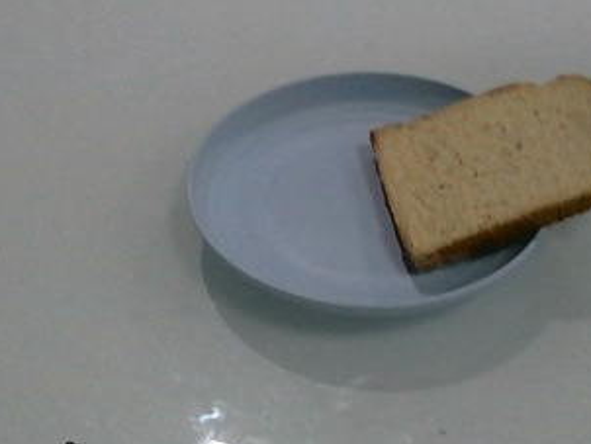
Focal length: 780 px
(1) From where this photo was taken, how far away is the spot at pixel (x=198, y=243)? (Unit: inches)
Solution: 16.9
(2) how much further back is the spot at pixel (x=545, y=149) compared to the spot at pixel (x=298, y=405)
(Unit: inches)
Solution: 2.2
(3) In this image, is the spot at pixel (x=590, y=265) over 30 in away from the camera?
Solution: No.
